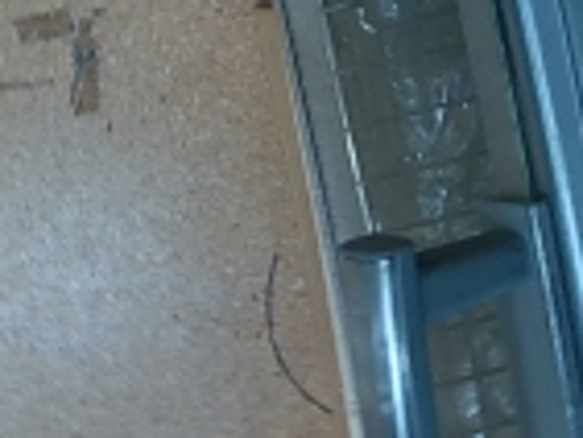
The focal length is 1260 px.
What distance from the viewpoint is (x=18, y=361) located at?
0.537 m

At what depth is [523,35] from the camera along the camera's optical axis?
11.47 inches

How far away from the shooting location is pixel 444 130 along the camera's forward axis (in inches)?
18.37

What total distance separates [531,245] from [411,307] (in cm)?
3.9

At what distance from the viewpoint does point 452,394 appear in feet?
1.490

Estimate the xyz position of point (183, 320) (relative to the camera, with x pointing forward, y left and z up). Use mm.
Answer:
(544, 46, -43)

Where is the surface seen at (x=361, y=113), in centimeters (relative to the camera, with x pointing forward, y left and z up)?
(45.6, -2.6, 3.8)

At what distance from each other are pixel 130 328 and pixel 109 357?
15 millimetres

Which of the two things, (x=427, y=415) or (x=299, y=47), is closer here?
(x=427, y=415)

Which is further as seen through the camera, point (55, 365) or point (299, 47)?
point (55, 365)

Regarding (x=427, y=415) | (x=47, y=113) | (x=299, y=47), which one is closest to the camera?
(x=427, y=415)

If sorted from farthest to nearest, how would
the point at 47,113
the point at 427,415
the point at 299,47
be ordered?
the point at 47,113 > the point at 299,47 > the point at 427,415

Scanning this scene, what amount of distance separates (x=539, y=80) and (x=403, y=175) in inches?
6.84

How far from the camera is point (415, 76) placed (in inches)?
18.13

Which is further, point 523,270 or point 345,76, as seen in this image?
point 345,76

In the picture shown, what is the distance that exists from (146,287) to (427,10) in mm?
174

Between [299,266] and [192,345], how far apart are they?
57mm

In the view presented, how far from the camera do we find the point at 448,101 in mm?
466

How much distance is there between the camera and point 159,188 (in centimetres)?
53.2

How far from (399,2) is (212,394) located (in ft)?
0.645

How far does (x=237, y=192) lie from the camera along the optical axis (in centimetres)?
53.8

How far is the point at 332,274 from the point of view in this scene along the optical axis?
47.6 cm

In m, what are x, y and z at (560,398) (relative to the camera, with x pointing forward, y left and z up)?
(0.316, -0.066, -0.044)
